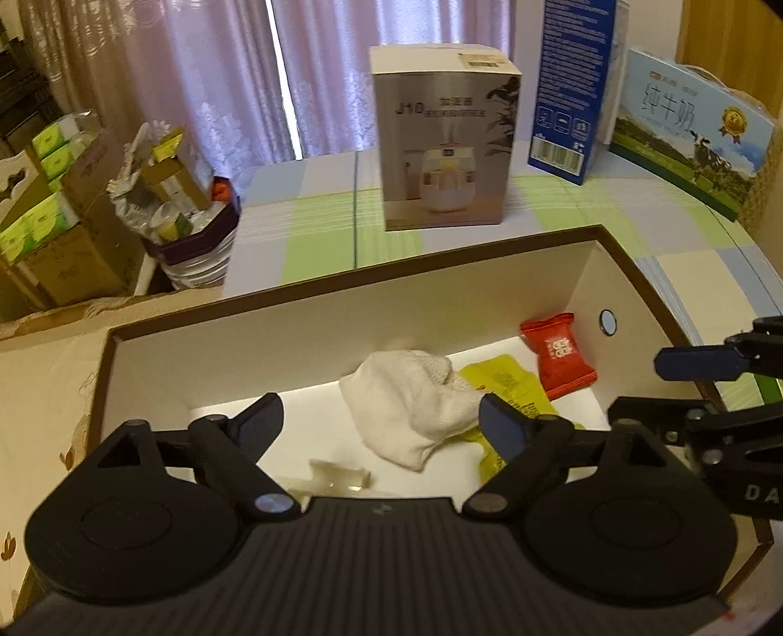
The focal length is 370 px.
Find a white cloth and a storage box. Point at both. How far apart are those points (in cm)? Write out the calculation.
White cloth: pixel (406, 400), depth ~ 21.1 cm
Storage box: pixel (444, 100), depth ~ 26.7 cm
Difference across the image ~ 23.2 cm
Depth difference = 26.7 - 21.1 = 5.6 cm
Total distance = sqrt(difference across the image**2 + depth difference**2) = sqrt(23.2**2 + 5.6**2) = 23.9 cm
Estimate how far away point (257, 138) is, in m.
1.217
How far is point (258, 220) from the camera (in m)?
0.411
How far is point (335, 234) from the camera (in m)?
0.384
